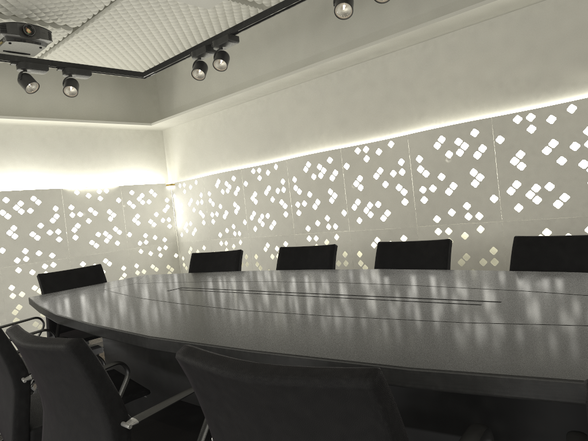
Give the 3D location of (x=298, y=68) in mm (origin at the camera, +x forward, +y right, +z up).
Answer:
(4289, 41, 1284)

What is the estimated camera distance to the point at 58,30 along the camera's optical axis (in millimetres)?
3774

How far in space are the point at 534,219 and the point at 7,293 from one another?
4.16m

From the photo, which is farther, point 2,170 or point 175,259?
point 175,259

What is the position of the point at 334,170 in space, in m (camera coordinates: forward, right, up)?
(4.04, 0.32, 0.40)

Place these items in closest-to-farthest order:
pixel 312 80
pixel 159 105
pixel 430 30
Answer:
pixel 430 30 → pixel 312 80 → pixel 159 105

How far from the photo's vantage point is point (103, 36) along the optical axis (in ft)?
13.2

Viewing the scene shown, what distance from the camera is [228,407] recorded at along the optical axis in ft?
2.86

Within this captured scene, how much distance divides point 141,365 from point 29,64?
2072 mm

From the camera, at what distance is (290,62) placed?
4347 mm

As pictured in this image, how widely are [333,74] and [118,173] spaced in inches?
102

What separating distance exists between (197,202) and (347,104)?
7.11 ft

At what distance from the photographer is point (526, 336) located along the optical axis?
1.09 metres

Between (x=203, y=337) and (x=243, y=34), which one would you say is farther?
(x=243, y=34)

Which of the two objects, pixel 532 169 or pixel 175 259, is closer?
pixel 532 169

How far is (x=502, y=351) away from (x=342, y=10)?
1.95 metres

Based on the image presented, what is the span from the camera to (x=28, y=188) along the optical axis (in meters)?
4.67

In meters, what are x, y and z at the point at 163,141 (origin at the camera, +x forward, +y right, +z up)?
(5.75, -1.47, 0.89)

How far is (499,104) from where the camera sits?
10.5 feet

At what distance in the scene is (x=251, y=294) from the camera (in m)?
2.06

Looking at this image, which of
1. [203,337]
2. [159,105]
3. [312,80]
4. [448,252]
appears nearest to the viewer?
[203,337]

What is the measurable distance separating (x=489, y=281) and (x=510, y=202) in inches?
60.8

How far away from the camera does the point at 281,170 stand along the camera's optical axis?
175 inches
